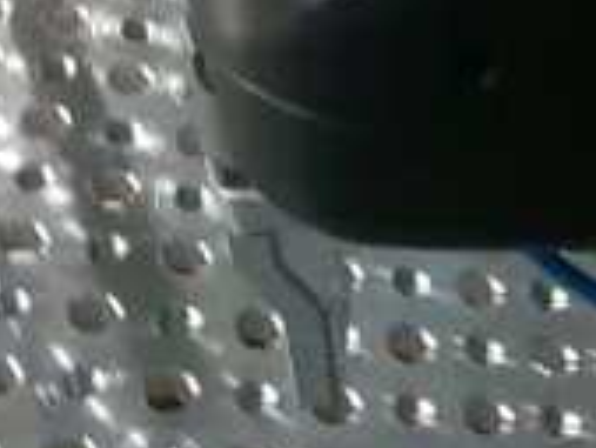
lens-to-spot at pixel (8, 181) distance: 210 mm
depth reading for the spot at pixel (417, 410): 192 mm
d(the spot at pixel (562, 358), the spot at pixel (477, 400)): 21 mm
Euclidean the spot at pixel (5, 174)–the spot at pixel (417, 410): 88 mm
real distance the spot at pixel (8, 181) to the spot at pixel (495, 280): 93 mm
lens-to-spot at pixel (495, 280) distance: 211 mm
